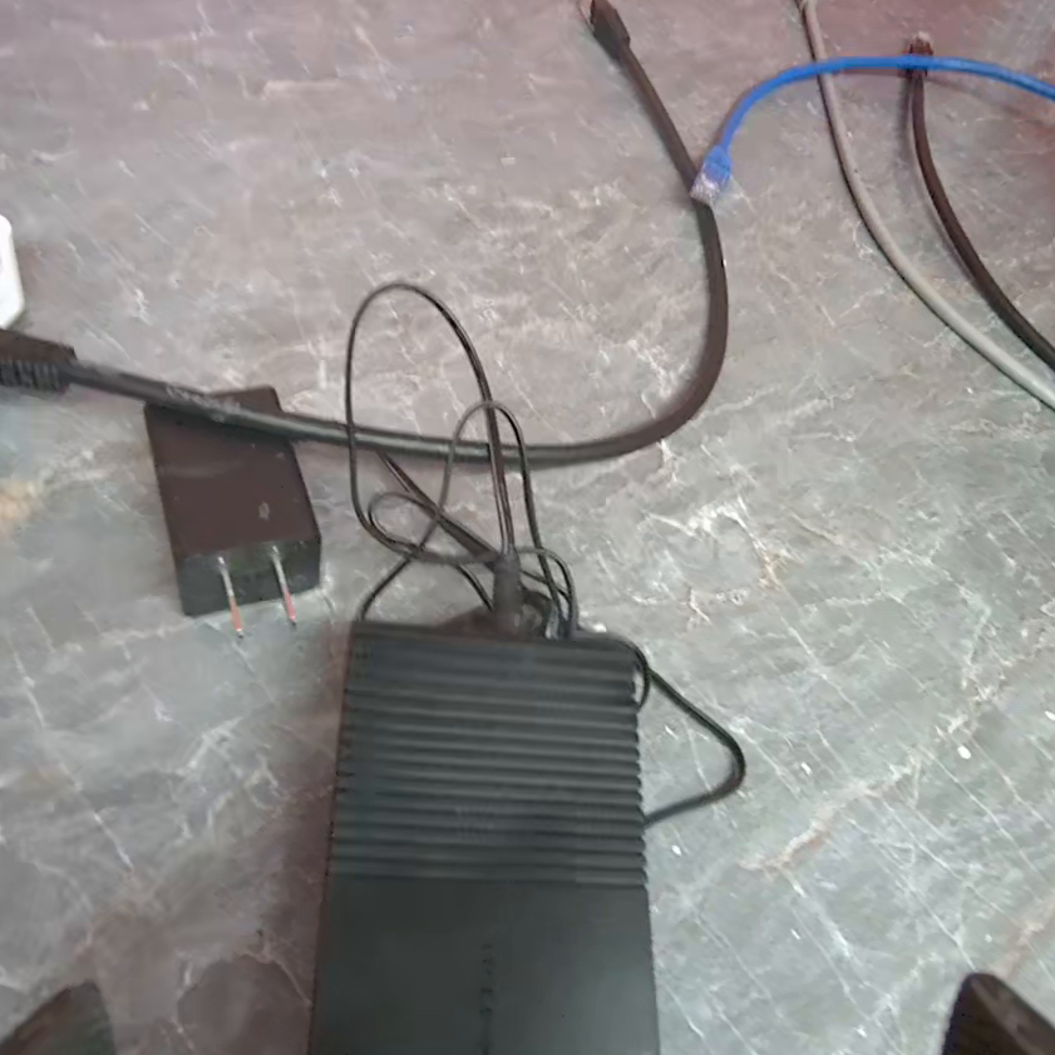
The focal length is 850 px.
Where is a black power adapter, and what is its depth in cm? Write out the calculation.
Position in the image: (238, 511)
Endpoints: (166, 525), (308, 497)
Size in pixels = sqrt((308 - 166)**2 + (525 - 497)**2) = 145 px
Actual size ~ 3.4 cm
Depth = focal length * actual size / size in pixels = 850 * 3.4 / 145 = 19.9 cm
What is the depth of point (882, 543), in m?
0.290
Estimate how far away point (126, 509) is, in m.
0.233
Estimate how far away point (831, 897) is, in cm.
21.8
